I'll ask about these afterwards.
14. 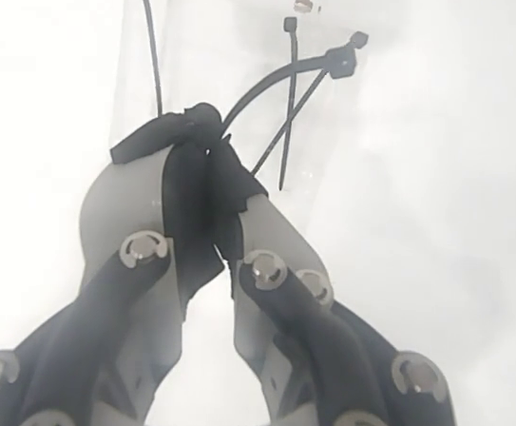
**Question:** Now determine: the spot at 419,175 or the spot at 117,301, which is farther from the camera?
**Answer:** Farther: the spot at 419,175

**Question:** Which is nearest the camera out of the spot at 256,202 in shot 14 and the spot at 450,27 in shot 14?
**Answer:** The spot at 256,202 in shot 14 is the nearer one.

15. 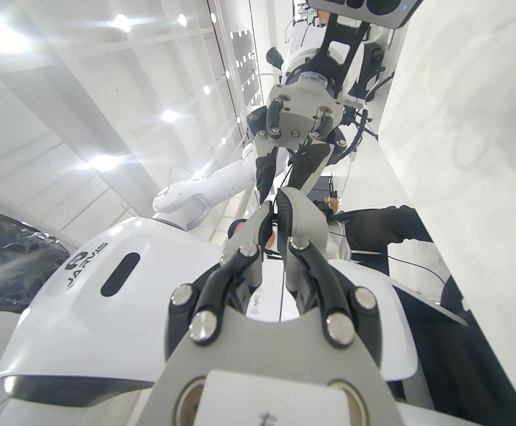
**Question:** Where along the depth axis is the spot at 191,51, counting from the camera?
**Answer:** Roughly 4.435 meters from the viewpoint.

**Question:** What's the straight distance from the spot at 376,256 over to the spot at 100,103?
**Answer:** ~4.818 meters

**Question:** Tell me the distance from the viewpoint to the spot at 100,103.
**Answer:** It's roughly 3.269 meters from the lens.

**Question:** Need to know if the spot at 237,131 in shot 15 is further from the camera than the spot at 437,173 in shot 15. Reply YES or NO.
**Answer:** YES

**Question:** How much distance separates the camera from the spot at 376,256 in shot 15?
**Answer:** Its depth is about 0.984 meters.

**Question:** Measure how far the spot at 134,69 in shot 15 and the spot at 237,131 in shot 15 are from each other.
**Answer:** About 3.022 meters, straight-line.

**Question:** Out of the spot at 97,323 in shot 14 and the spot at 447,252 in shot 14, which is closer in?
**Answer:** That's the spot at 97,323 in shot 14.

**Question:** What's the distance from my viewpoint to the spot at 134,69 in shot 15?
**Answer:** Roughly 3.593 meters from the viewpoint.

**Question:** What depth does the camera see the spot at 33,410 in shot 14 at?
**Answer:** It's roughly 0.066 meters from the lens.

